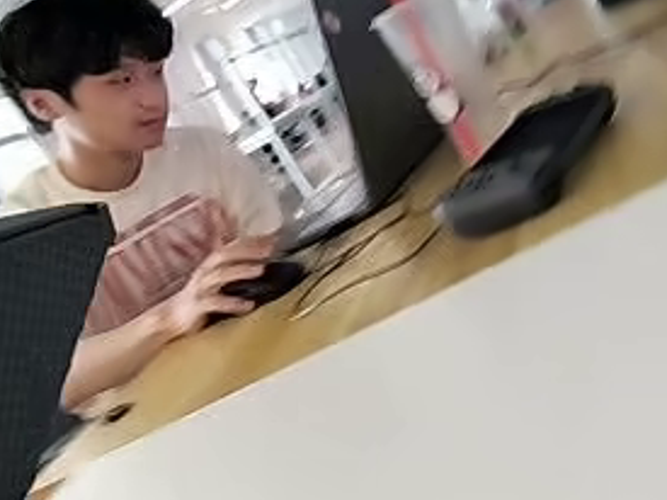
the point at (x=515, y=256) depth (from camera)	479 millimetres
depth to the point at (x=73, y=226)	91 millimetres
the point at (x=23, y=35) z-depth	966 millimetres
